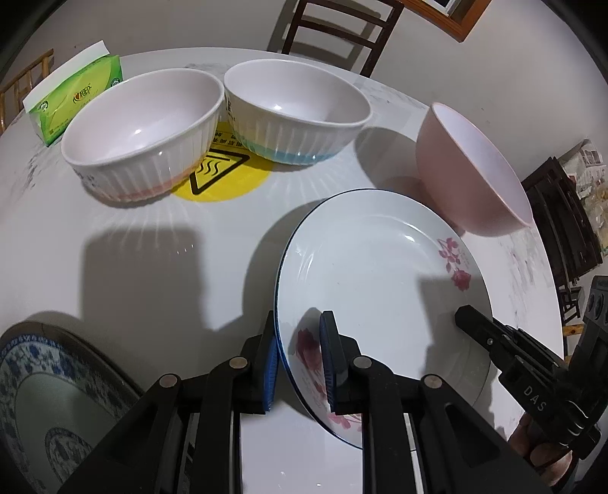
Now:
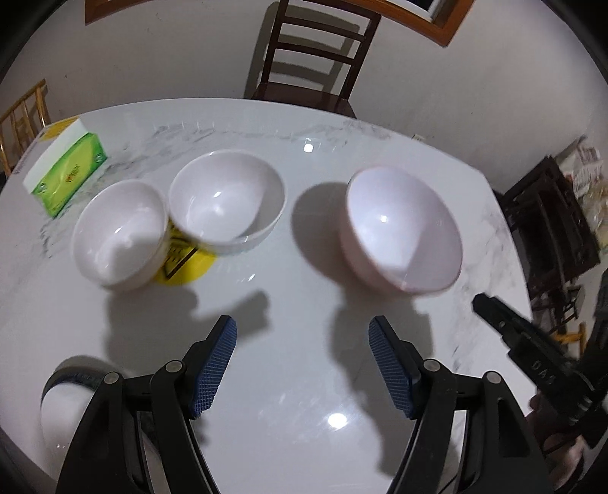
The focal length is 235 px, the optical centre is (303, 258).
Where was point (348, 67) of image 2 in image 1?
[368, 50]
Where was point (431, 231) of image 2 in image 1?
[493, 181]
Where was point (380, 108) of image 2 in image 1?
hidden
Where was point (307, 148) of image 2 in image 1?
hidden
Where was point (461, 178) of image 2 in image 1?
hidden
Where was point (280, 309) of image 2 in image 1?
hidden
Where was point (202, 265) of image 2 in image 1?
[250, 180]
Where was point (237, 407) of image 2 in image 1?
hidden
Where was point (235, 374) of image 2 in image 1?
hidden
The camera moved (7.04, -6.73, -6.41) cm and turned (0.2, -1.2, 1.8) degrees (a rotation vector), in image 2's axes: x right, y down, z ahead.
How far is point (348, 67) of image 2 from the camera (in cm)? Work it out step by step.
Same point in image 1: (368, 50)
Lens distortion: too large to triangulate
Estimated depth ~ 76.9 cm
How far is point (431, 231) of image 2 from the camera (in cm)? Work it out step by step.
Same point in image 1: (493, 181)
Lens distortion: too large to triangulate
Estimated depth ~ 26.3 cm
